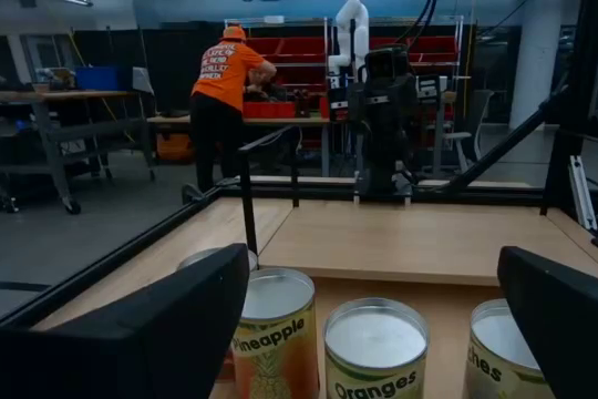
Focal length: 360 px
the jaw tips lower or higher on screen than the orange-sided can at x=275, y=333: Higher.
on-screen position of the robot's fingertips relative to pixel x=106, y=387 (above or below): Above.
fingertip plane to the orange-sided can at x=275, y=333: 9.7 centimetres.
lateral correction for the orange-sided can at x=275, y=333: Left.
